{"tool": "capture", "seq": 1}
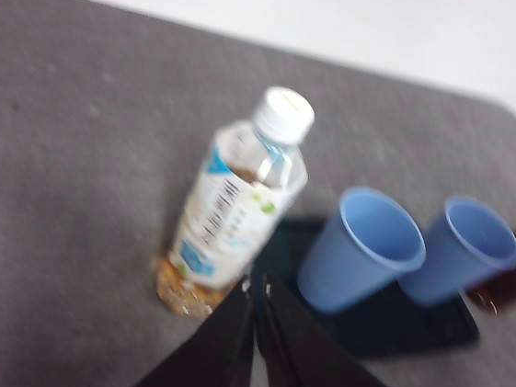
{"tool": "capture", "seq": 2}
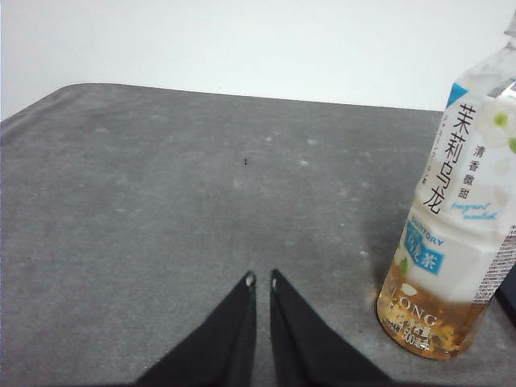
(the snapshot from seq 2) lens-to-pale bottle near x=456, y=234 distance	19.4 centimeters
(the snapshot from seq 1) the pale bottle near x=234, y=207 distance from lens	26.4 centimeters
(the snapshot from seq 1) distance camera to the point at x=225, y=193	26.1 centimeters
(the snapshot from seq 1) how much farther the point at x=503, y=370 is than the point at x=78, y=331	13.7 centimeters
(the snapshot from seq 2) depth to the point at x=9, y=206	36.0 centimeters
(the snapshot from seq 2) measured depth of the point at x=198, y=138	52.5 centimeters
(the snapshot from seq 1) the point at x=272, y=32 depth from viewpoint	75.4 centimeters
